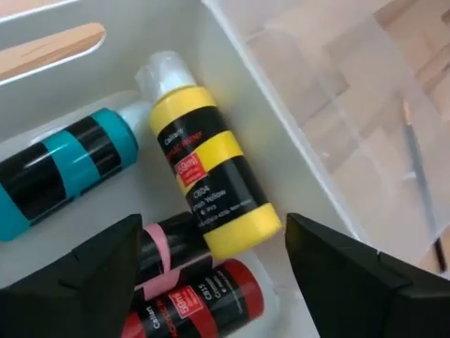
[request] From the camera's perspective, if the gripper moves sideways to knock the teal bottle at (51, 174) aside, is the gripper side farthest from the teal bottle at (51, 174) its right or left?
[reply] right
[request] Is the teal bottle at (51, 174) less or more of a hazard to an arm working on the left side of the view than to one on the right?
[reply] more
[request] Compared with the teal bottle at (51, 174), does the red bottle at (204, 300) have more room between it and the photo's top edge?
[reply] yes
